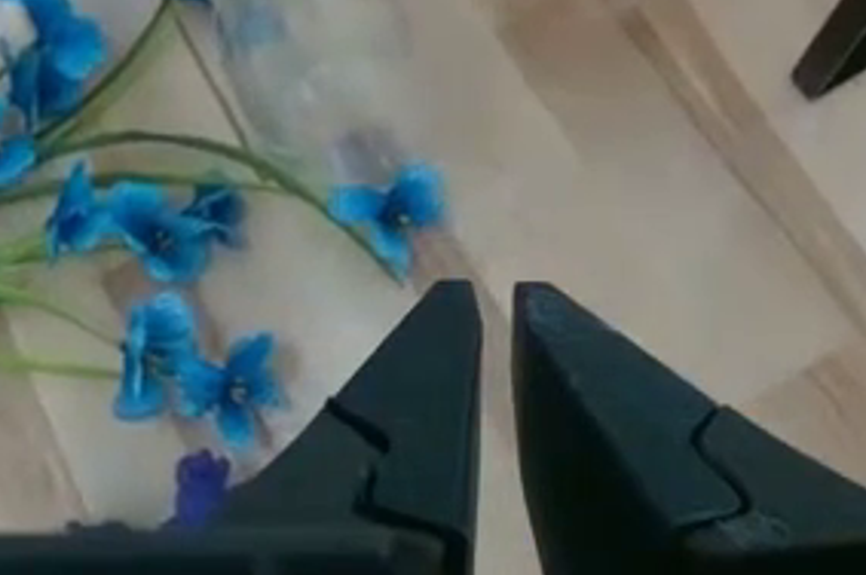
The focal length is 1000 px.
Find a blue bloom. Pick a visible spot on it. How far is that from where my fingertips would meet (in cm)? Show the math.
Where the fingertips would meet: pixel (517, 331), depth ≈ 10.9 cm
Blue bloom: pixel (402, 206), depth ≈ 28.9 cm
Forward = object depth − fingertip depth = 28.9 − 10.9 = 18.0 cm
Right of the fingertips ≈ -1.6 cm
Down from the fingertips ≈ -0.6 cm
Distance = √(forward² + right² + down²) = √(18.0² + (-1.6)² + (-0.6)²) = 18.1 cm
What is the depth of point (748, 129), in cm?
30.2
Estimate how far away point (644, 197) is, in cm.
29.8
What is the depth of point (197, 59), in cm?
32.1
